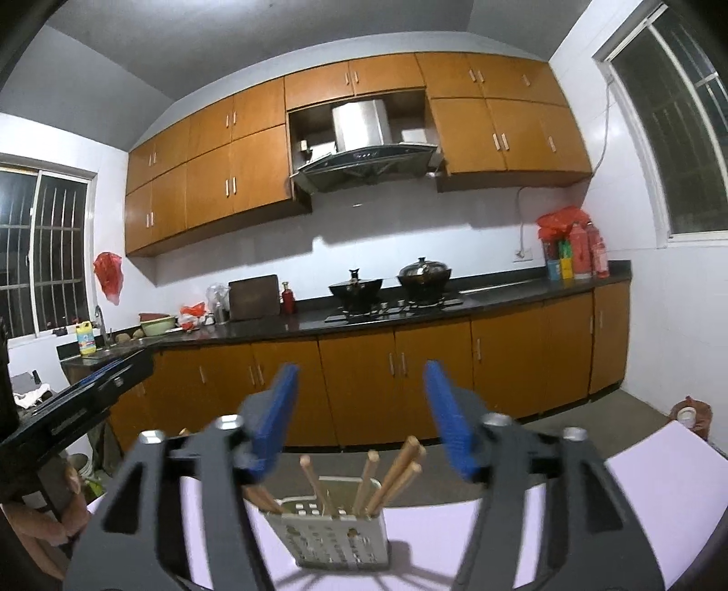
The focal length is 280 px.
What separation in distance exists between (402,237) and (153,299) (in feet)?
7.57

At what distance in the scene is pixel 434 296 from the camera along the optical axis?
1588 mm

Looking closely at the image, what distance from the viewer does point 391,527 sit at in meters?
0.32

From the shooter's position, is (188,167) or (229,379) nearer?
(229,379)

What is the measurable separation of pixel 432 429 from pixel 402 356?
0.48 m

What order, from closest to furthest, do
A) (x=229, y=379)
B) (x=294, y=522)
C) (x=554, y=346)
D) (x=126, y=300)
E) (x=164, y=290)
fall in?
1. (x=294, y=522)
2. (x=554, y=346)
3. (x=229, y=379)
4. (x=126, y=300)
5. (x=164, y=290)

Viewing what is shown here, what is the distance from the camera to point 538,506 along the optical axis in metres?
0.28

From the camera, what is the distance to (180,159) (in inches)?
63.85

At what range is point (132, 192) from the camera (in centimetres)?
169.8

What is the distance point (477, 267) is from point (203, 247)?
2.17 m

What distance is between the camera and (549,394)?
130.6 centimetres

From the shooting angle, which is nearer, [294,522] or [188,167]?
[294,522]

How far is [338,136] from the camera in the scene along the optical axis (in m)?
1.57

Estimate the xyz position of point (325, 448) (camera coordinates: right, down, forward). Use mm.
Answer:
(-230, 917, 1497)

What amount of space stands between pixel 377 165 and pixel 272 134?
722 millimetres

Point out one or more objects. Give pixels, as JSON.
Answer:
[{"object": "holder", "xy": [336, 536]}]

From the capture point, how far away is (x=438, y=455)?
130.2cm

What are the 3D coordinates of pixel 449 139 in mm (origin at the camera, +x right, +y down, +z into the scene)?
(512, -934, 1442)
